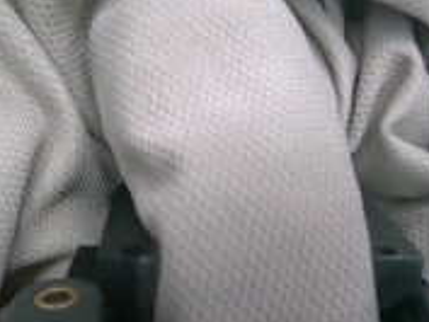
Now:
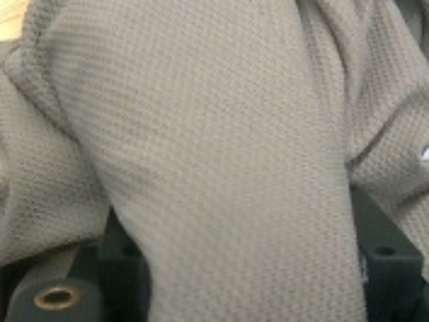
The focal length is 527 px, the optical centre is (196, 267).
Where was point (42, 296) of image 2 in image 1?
on the gripper
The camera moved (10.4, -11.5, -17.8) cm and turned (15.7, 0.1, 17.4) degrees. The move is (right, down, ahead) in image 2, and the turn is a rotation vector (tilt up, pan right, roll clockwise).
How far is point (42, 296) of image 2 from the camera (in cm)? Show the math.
In image 1: it moves with the camera, so can't triangulate
Depth ~ 8.1 cm
